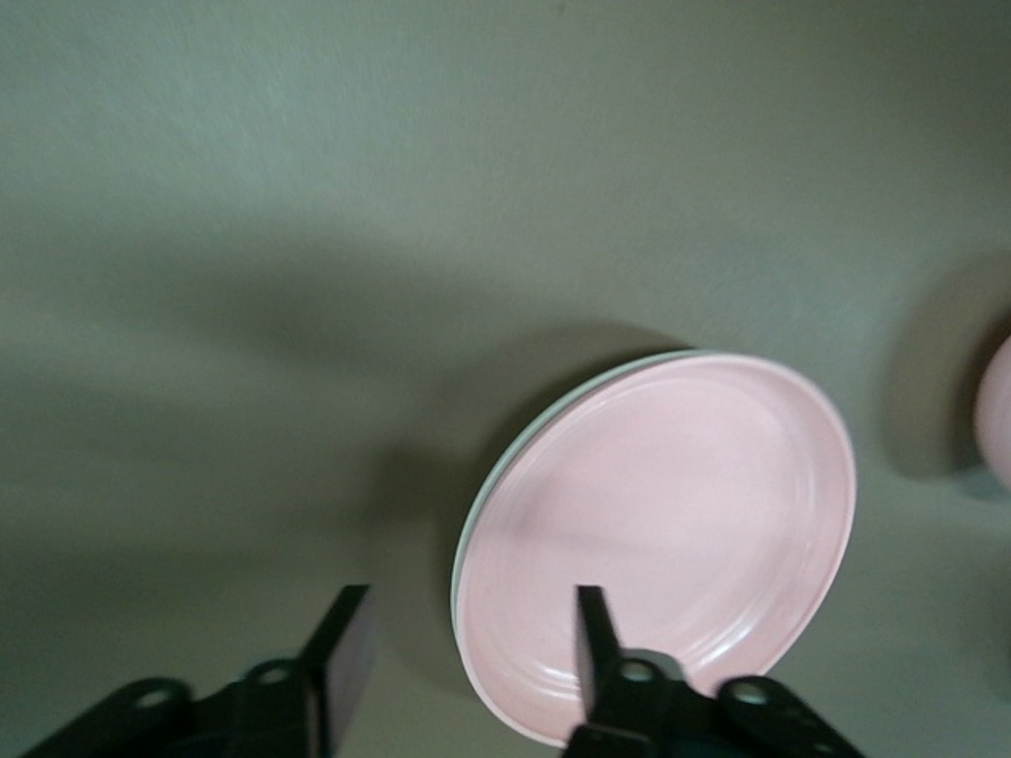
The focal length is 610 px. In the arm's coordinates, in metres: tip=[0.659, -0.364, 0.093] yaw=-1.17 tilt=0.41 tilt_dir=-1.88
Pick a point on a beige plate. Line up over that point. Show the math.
Beige plate: at (664, 514)
Spot straight below the gripper: (410, 462)
Gap right in the picture ~ 0.113 m
Gap up in the picture ~ -0.040 m
Picture right, in the arm's axes = (cos(yaw), sin(yaw)) = (cos(-1.17), sin(-1.17)) = (0.390, -0.921)
Picture up, in the arm's axes = (-sin(yaw), cos(yaw)) = (0.921, 0.390)
Move = gap right * picture right + gap up * picture up = 0.113 * (0.390, -0.921) + (-0.040) * (0.921, 0.390) = (0.007, -0.120) m
Target = tip + move = (0.659, -0.364) + (0.007, -0.120) = (0.666, -0.484) m
Distance to move = sqrt(0.007**2 + (-0.120)**2) = 0.120 m
Lined up already (within 0.02 m)? 0.120 >= 0.02, so no
